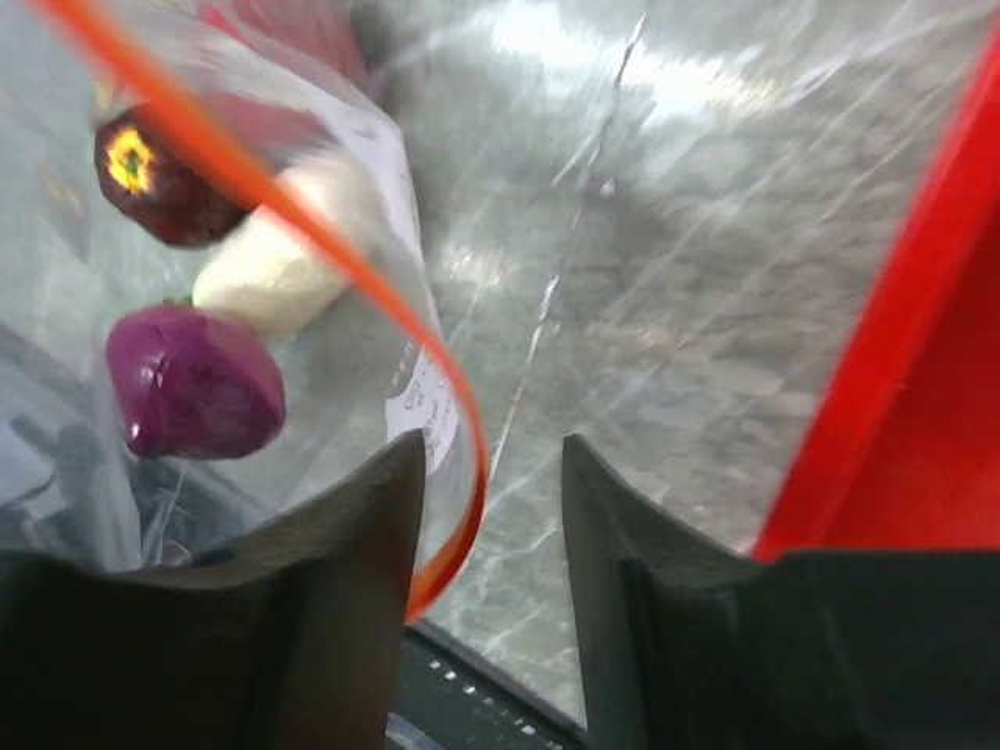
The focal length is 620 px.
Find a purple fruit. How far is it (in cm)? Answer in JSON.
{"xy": [199, 389], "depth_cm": 24.5}
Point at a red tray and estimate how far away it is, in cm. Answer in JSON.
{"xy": [897, 464], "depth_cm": 21.3}
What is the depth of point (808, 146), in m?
0.206
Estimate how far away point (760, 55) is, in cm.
20.5
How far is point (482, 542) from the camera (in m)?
0.318
